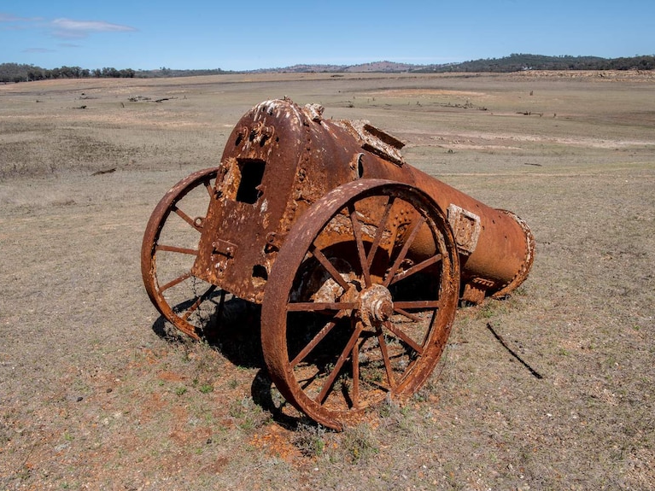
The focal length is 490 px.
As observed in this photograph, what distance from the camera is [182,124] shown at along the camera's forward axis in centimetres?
2435

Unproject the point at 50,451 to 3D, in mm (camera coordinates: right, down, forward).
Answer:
(-2046, 1522, 3574)

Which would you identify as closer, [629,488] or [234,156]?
[629,488]

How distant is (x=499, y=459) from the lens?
3452mm

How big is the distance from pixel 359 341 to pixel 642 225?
6.44m

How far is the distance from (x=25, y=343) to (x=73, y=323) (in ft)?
1.82

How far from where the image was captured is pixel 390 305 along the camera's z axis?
3626mm

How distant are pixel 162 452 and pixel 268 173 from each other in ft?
7.20

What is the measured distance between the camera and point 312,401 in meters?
3.33

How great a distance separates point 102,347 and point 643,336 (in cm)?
563

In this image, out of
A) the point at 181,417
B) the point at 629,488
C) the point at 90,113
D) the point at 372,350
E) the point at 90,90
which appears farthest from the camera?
the point at 90,90

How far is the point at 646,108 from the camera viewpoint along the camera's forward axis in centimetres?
3190

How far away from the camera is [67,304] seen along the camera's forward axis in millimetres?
6083

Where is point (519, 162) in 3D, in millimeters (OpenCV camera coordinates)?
(6586, -2841, 16847)

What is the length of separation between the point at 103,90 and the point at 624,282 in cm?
5310

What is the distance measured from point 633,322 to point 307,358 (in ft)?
11.9

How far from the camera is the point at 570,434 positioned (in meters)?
3.73

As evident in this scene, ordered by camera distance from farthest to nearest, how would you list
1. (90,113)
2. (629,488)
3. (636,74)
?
(636,74), (90,113), (629,488)

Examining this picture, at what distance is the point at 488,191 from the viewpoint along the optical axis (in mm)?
11825

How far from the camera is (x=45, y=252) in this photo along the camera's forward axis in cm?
794

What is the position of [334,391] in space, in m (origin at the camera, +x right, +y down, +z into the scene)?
(0.06, 1.29, 4.31)

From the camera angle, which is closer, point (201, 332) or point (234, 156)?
point (234, 156)
